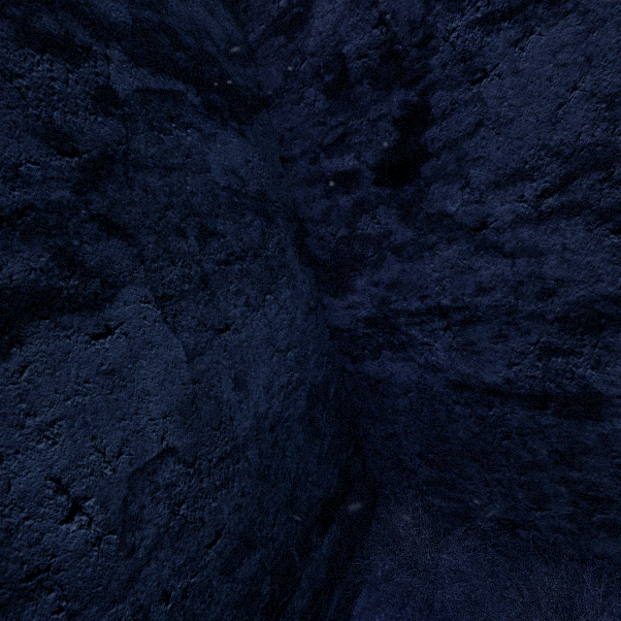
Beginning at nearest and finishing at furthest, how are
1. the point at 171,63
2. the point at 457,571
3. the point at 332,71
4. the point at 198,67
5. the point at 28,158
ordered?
the point at 28,158, the point at 171,63, the point at 198,67, the point at 332,71, the point at 457,571

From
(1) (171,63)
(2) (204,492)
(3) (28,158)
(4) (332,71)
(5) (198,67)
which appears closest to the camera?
(3) (28,158)

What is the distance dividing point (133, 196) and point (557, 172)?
197cm

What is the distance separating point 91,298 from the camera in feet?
3.95

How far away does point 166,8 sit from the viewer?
1.67m

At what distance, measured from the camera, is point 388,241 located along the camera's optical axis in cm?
202

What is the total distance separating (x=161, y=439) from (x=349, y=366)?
149 cm

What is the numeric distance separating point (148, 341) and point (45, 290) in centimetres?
40

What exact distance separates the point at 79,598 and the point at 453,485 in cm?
219

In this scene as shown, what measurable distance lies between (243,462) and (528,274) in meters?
1.81

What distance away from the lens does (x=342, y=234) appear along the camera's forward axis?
2.19m

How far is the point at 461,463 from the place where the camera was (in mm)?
2156

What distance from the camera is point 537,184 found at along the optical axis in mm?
1521

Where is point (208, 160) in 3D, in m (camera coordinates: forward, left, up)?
(1.75, 0.58, 0.85)

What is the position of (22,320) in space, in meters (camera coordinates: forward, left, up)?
(1.04, 0.96, -0.03)

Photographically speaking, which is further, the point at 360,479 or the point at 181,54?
the point at 360,479

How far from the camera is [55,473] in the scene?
1.05m

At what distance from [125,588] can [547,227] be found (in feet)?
7.86

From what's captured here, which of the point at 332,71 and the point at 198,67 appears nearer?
the point at 198,67

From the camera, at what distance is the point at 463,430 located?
2082 mm

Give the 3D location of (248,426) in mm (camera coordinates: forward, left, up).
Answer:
(1710, 339, -639)

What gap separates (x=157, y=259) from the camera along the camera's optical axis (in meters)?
1.44

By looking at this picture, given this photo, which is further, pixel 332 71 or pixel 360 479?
pixel 360 479
